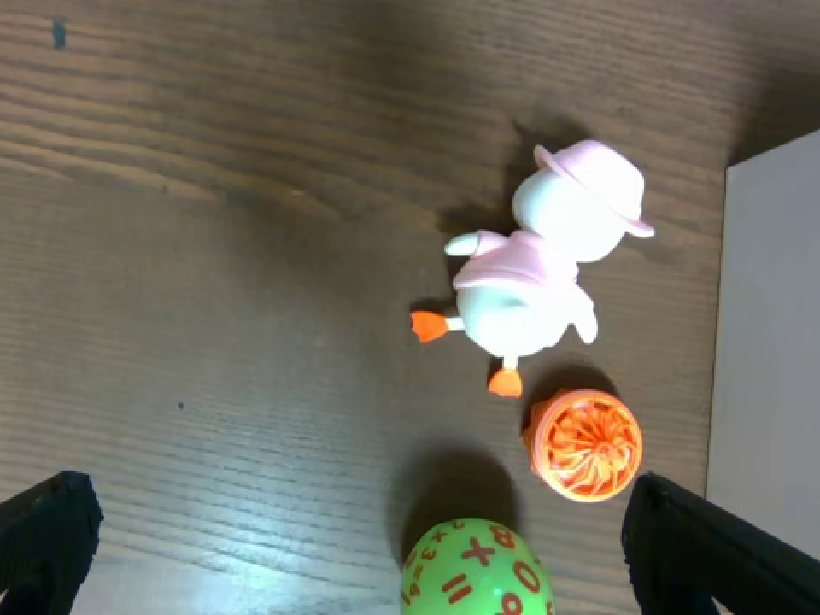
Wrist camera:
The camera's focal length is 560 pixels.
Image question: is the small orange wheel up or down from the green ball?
Up.

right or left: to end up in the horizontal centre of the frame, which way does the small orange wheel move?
Left.

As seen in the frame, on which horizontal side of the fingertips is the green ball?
Right.

